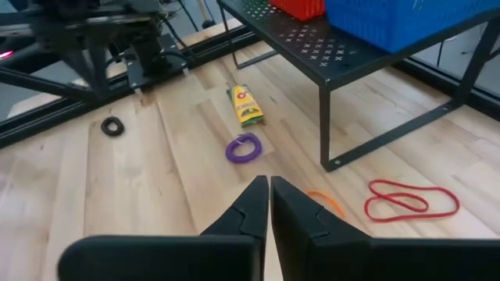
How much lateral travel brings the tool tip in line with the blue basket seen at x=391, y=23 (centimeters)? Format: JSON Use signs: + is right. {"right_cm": 10.1}
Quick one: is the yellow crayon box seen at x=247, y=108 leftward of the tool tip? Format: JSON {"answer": true}
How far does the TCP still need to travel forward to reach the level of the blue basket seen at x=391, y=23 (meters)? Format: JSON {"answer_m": 0.118}
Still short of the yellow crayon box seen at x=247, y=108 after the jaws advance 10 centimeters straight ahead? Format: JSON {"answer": true}
